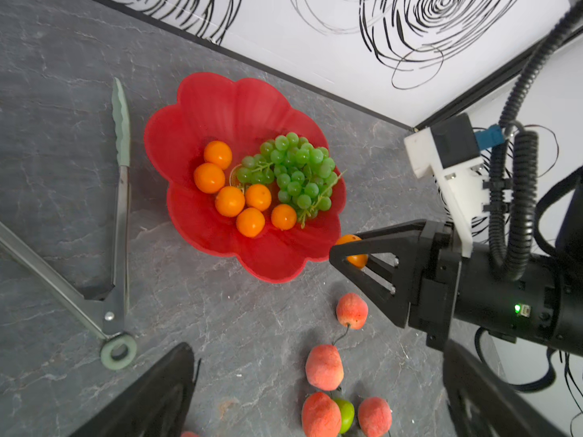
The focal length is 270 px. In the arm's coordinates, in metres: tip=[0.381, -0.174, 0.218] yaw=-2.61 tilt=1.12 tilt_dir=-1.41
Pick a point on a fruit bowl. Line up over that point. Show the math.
Fruit bowl: at (229, 103)
Where the gripper would land: (172, 365)
Offset right in the image ~ -0.009 m (as if seen from straight overhead; perspective puts the point's pixel right of the landing spot)
Offset up in the image ~ 0.274 m
Image right, in the arm's axes = (cos(yaw), sin(yaw)) = (cos(-2.61), sin(-2.61)) = (-0.862, -0.507)
Image up, in the arm's axes = (-sin(yaw), cos(yaw)) = (0.507, -0.862)
Move = offset right * image right + offset up * image up = -0.009 * (-0.862, -0.507) + 0.274 * (0.507, -0.862) = (0.147, -0.232) m
Target = tip + move = (0.381, -0.174) + (0.147, -0.232) = (0.528, -0.406) m
Length of the move = sqrt(0.147**2 + (-0.232)**2) = 0.275 m
Lined up to begin with (within 0.02 m)? 0.275 >= 0.02, so no
